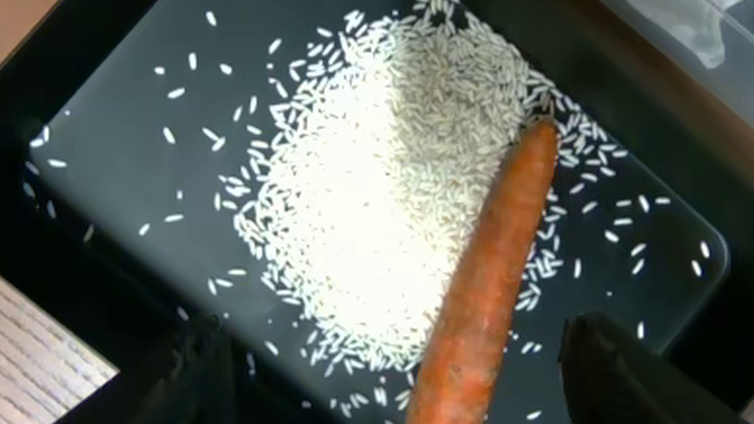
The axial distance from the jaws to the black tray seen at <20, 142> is 0.137 metres.
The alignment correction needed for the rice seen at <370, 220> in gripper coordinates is 0.008 metres left and 0.071 metres down.
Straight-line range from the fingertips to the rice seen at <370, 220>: 0.153 metres.
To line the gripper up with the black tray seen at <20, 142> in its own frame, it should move 0.139 metres left and 0.038 metres down.
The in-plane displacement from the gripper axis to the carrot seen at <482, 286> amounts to 0.034 metres right and 0.082 metres down.
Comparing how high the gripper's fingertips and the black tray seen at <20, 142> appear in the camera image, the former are lower.
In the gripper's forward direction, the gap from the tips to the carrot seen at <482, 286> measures 0.109 metres.
